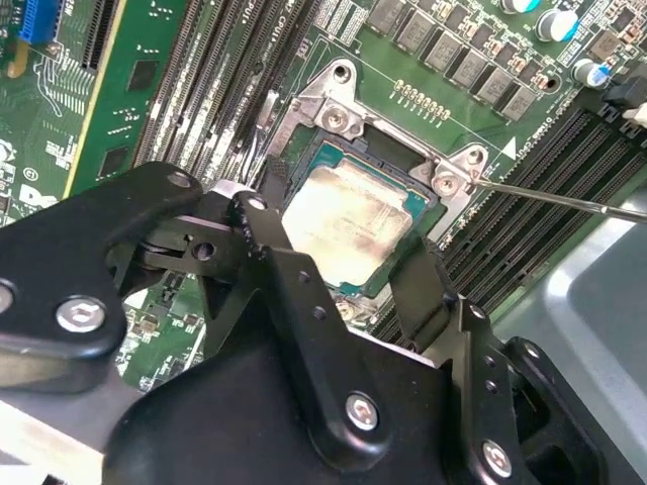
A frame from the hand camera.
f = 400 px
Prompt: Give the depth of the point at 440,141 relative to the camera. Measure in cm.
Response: 14.1 centimeters

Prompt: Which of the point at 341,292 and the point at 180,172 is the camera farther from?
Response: The point at 341,292

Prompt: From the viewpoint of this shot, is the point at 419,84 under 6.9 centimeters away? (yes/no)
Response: No

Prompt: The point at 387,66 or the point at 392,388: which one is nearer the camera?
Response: The point at 392,388

